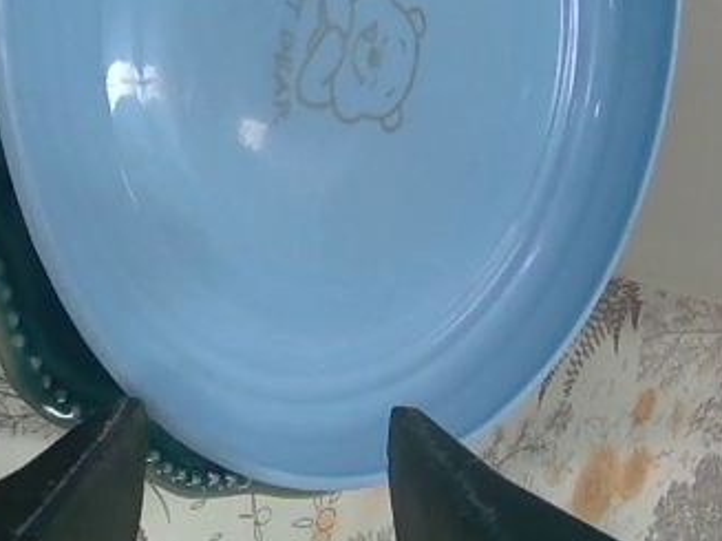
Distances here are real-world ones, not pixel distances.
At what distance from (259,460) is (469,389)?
75 mm

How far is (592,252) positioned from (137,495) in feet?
0.513

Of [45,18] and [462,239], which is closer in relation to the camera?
[45,18]

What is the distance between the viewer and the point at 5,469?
0.725 ft

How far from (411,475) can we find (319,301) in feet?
0.294

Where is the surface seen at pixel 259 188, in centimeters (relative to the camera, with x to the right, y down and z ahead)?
(-2.3, -1.8, 19.0)

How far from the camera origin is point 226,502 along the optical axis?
0.278m

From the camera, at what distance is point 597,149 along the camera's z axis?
0.253 meters

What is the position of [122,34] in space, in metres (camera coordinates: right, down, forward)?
(-0.043, -0.043, 0.156)

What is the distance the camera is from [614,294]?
1.434ft

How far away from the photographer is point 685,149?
0.306 m

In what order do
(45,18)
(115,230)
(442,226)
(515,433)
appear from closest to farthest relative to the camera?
(45,18) → (115,230) → (442,226) → (515,433)

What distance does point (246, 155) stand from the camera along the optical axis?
186mm

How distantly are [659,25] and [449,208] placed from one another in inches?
3.03

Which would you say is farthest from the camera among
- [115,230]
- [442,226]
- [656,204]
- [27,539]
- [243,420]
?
[656,204]

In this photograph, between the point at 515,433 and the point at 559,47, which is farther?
the point at 515,433

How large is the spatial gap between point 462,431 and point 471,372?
0.019m

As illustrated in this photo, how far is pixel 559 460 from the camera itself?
42.7 centimetres

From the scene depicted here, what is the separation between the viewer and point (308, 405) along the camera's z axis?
201 mm

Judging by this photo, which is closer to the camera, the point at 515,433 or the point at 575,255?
the point at 575,255

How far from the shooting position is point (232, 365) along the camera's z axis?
18.6cm

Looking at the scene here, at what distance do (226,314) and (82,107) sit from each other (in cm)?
5.7

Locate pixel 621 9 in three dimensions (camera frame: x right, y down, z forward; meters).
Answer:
(0.071, -0.071, 0.249)
